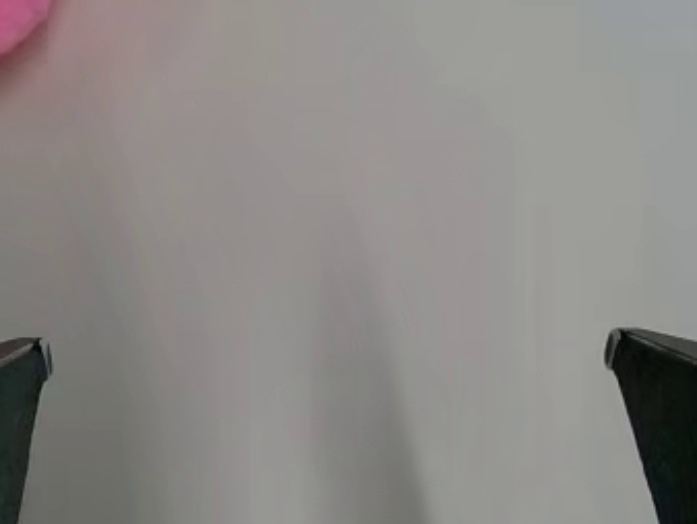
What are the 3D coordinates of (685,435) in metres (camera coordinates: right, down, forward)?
(0.035, 0.018, 0.087)

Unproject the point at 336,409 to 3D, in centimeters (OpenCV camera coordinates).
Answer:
(-0.3, 3.1, 16.8)

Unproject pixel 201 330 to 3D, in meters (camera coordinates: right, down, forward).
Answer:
(-0.031, 0.015, 0.172)

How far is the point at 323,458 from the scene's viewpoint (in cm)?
16.3

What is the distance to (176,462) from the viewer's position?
0.158 meters

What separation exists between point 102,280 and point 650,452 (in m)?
0.117

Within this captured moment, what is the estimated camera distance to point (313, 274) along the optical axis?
183mm

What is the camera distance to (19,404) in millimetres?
90

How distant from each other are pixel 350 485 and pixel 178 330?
0.159ft

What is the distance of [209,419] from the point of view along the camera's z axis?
0.164 metres

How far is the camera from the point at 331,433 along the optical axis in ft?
0.544

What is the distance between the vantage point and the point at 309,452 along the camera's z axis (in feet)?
0.535

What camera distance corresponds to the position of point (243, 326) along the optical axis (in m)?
0.174

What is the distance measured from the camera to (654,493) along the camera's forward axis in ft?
0.308
